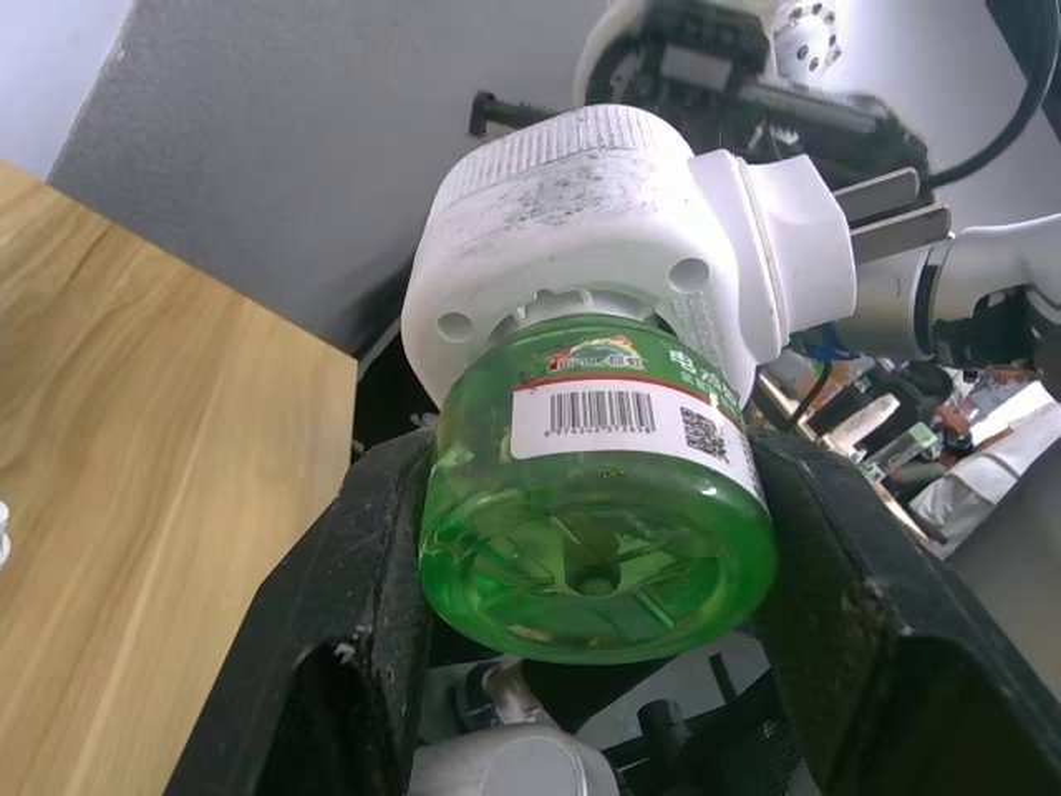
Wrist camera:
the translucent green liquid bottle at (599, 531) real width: 4 centimetres
